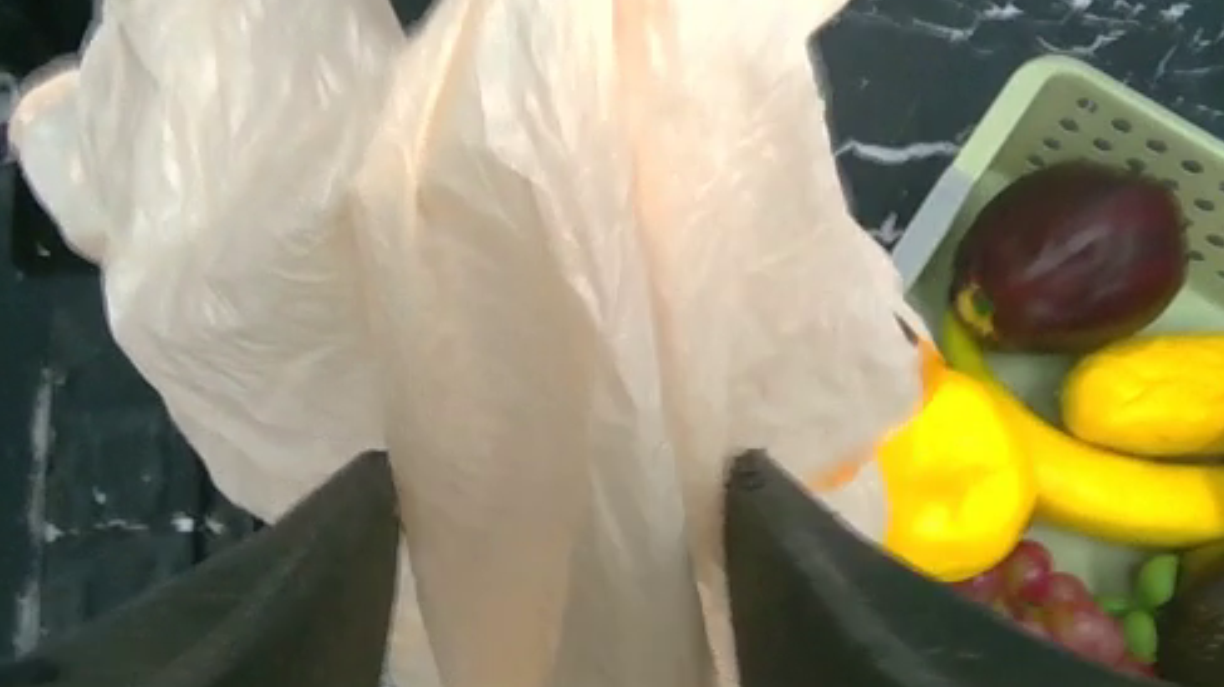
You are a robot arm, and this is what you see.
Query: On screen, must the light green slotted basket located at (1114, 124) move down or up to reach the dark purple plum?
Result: down
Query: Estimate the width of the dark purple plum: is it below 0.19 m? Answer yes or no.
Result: yes
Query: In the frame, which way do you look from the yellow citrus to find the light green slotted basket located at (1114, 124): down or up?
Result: up
